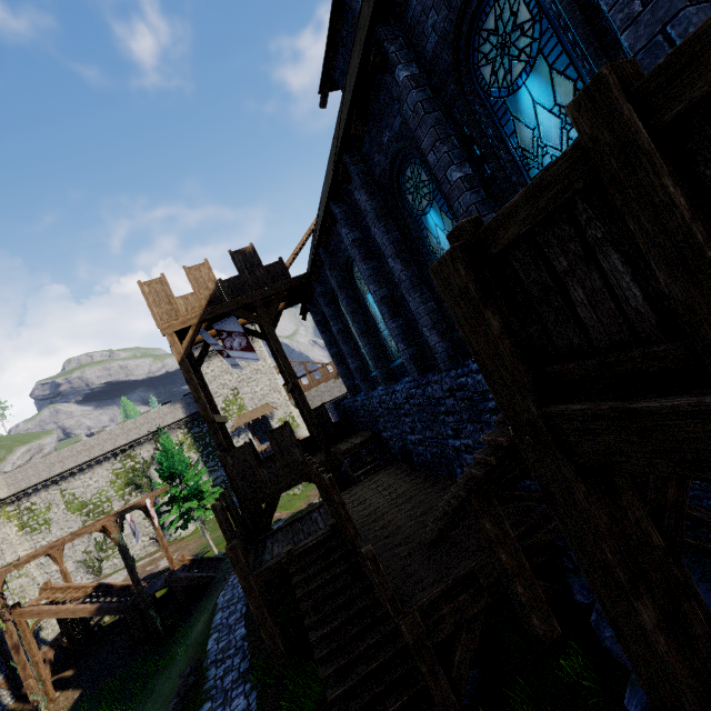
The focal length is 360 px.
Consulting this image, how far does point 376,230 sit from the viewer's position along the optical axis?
8930mm

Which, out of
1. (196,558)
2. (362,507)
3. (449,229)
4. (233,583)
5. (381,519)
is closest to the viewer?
(449,229)

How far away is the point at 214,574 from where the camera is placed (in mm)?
22641

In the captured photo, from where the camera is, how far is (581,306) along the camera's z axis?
164 centimetres

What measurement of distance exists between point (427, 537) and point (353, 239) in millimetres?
8122

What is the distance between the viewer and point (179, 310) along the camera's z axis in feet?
49.6

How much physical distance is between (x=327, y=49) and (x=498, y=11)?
1087 cm

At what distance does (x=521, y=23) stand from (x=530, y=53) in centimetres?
36

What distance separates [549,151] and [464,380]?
15.1 ft

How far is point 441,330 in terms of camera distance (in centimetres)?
855

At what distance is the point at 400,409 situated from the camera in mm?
12188

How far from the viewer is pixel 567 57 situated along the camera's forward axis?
413 centimetres

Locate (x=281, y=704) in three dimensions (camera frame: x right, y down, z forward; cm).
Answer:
(-190, 898, 913)

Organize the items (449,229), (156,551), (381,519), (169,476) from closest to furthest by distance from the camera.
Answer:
(449,229), (381,519), (169,476), (156,551)

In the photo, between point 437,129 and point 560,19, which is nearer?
point 560,19

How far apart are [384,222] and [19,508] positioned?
57190 mm

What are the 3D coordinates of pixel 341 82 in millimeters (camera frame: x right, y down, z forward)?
(-541, -10621, 13844)

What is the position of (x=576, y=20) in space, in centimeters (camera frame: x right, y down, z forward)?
(233, -354, 376)

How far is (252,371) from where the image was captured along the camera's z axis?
159ft

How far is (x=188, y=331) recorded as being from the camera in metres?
16.4

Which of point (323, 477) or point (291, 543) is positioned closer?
point (323, 477)

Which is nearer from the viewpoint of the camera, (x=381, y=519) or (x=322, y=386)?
(x=381, y=519)

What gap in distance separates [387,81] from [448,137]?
164 centimetres
